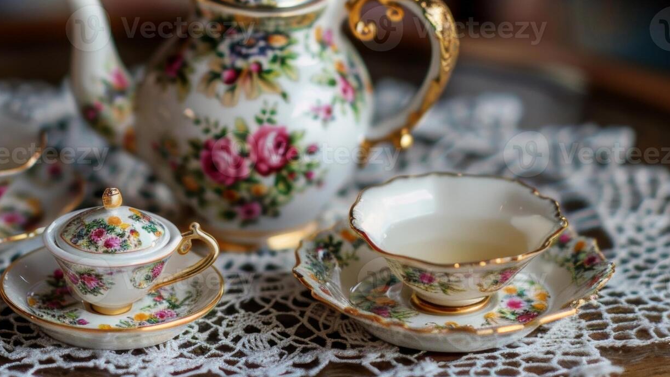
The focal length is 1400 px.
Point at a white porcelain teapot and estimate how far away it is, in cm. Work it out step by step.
Location: (255, 86)
Endpoints: (82, 112), (457, 54)
Size in pixels = √((457 − 82)² + (112 − 54)²) = 379 px
True size ≈ 9.3 cm
Depth = focal length × true size / size in pixels = 1400 × 9.3 / 379 = 34.4 cm
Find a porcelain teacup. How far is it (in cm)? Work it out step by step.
Location: (456, 234)
Endpoints: (353, 230), (561, 232)
Size in pixels = √((561 − 353)² + (232 − 230)²) = 208 px
True size ≈ 4.8 cm
Depth = focal length × true size / size in pixels = 1400 × 4.8 / 208 = 32.3 cm
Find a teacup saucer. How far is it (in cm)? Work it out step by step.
Location: (469, 331)
Endpoints: (293, 273), (593, 297)
Size in pixels = √((593 − 293)² + (297 − 273)²) = 301 px
True size ≈ 6.9 cm
Depth = focal length × true size / size in pixels = 1400 × 6.9 / 301 = 32.1 cm
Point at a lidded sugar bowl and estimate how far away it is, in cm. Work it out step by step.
Location: (120, 253)
Endpoints: (48, 248), (218, 253)
Size in pixels = √((218 − 48)² + (253 − 248)²) = 170 px
True size ≈ 3.7 cm
Depth = focal length × true size / size in pixels = 1400 × 3.7 / 170 = 30.5 cm
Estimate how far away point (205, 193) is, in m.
0.351
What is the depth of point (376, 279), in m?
0.332
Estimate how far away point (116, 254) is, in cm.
30.2
